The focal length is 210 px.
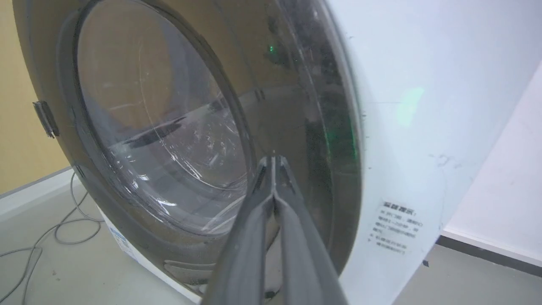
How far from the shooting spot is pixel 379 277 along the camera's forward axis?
0.17 meters

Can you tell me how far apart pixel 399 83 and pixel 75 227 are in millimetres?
985

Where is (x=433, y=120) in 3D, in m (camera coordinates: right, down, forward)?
(0.088, -0.017, 0.109)

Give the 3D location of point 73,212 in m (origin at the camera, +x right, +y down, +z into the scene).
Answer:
(-0.737, 0.224, 0.745)

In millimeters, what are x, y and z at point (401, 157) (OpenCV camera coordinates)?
(79, 3, 124)

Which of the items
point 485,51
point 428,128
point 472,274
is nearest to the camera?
point 485,51

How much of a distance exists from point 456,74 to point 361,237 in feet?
0.41

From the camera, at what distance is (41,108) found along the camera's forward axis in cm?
27.2

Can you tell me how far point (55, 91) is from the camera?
0.26 metres

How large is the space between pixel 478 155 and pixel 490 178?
2.054 feet

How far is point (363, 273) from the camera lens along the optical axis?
0.18 meters

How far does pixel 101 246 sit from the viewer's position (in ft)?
2.08

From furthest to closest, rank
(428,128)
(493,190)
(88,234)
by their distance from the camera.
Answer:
(88,234), (493,190), (428,128)

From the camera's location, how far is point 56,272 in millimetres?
549

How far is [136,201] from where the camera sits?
1.100ft

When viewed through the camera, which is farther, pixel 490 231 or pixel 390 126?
pixel 490 231

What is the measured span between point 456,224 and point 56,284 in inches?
45.43

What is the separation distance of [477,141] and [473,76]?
1.34 inches

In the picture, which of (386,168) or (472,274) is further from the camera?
(472,274)

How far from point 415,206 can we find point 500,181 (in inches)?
24.89

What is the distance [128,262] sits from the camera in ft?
1.94

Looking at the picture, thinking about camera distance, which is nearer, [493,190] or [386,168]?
[386,168]

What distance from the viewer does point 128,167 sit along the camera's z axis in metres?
0.34
